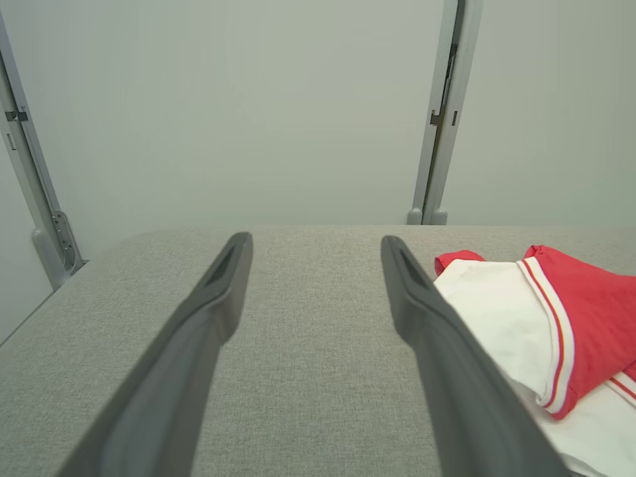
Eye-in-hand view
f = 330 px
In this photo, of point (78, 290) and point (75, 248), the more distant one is point (75, 248).
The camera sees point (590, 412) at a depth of 242 millimetres.
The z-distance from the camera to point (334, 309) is 333 millimetres.
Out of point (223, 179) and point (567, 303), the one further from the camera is point (223, 179).
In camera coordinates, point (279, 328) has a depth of 309 millimetres.
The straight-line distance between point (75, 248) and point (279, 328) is 866 millimetres.
